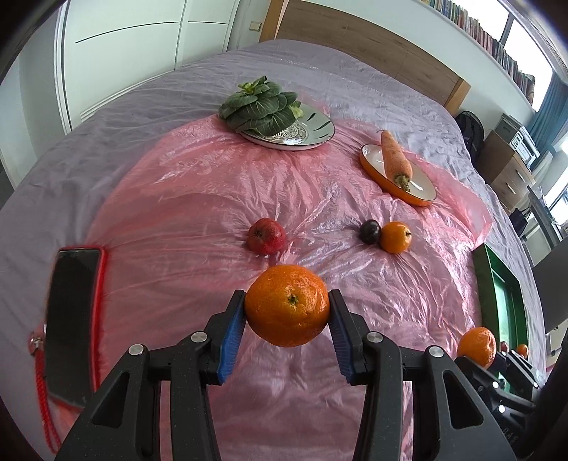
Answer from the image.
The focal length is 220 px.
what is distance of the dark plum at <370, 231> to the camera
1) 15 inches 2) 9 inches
2
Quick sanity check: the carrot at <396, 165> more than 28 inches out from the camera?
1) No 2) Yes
1
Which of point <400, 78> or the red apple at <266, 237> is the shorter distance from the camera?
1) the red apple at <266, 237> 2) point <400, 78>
1
